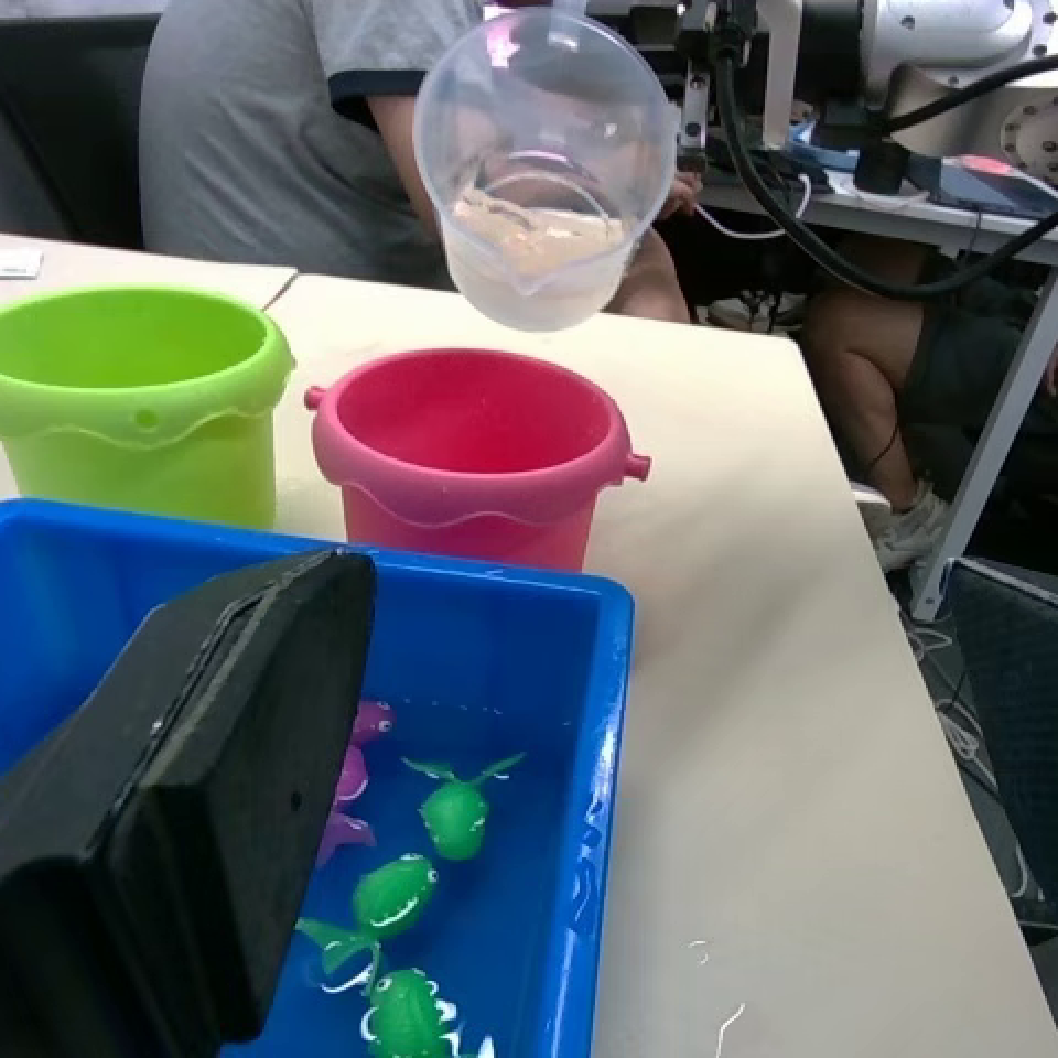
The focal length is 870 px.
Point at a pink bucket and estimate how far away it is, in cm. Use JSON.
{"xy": [470, 452], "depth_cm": 38.3}
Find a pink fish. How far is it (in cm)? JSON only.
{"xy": [375, 717], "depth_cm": 27.9}
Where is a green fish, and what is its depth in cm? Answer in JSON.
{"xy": [391, 898], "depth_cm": 22.6}
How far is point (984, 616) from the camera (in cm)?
9.0
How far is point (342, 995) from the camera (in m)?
0.21
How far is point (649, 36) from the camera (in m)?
0.30
